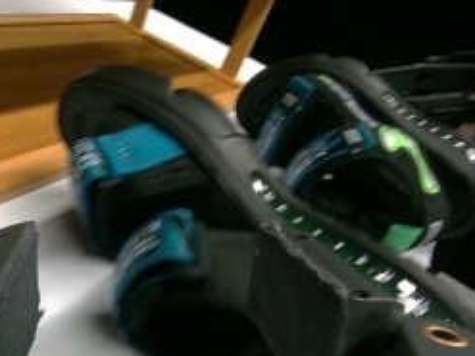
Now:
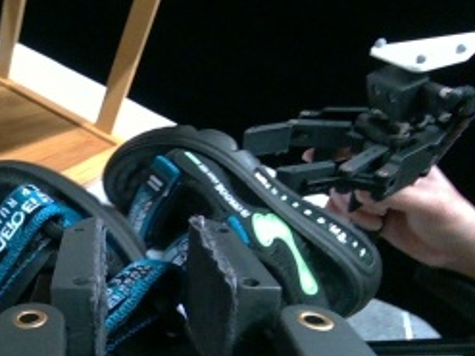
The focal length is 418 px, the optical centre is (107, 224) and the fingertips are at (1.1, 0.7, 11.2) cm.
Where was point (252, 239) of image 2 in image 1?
[378, 144]
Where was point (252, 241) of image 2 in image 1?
[378, 146]
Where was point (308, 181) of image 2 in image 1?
[434, 110]
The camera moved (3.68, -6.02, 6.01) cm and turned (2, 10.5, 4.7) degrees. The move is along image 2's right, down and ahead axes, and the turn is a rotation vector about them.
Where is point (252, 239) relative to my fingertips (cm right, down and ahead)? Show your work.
Match in image 1: (378, 144)
Lens distortion: small
Corrected for the turn = (378, 144) rotated by (-2, -10.5, -4.7) degrees = (273, 149)
Shift in y = 149 - 239 = -90 px
Pixels from centre = 149 - 224 = -75 px
Depth = (focal length * move down - pixels from centre * move ahead) / shift = (418 * (-6.02) - (-75) * 6.01) / (-90) = (-2516.36 - (-450.75)) / (-90) = -2065.61 / (-90) = 23.0 cm
Right of the camera = (x - centre x) * depth / focal length = (252 - 107) * 23.0 / 418 = 8.0 cm
Down from the camera = (y - centre y) * depth / focal length = (239 - 224) * 23.0 / 418 = 0.8 cm
Offset = (right, down, depth) - fingertips = (8.0, 0.8, 23.0) - (1.1, 0.7, 11.2) = (6.9, 0.1, 11.8) cm
Would the fingertips close on that exact spot? no
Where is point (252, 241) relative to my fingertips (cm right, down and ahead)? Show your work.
Match in image 1: (378, 146)
Lens distortion: small
Corrected for the turn = (378, 146) rotated by (-2, -10.5, -4.7) degrees = (273, 151)
Shift in y = 151 - 241 = -90 px
Pixels from centre = 151 - 224 = -73 px
Depth = (focal length * move down - pixels from centre * move ahead) / shift = (418 * (-6.02) - (-73) * 6.01) / (-90) = (-2516.36 - (-438.73)) / (-90) = -2077.63 / (-90) = 23.1 cm
Right of the camera = (x - centre x) * depth / focal length = (252 - 107) * 23.1 / 418 = 8.0 cm
Down from the camera = (y - centre y) * depth / focal length = (241 - 224) * 23.1 / 418 = 0.9 cm
Offset = (right, down, depth) - fingertips = (8.0, 0.9, 23.1) - (1.1, 0.7, 11.2) = (6.9, 0.2, 11.9) cm
Would the fingertips close on that exact spot? no
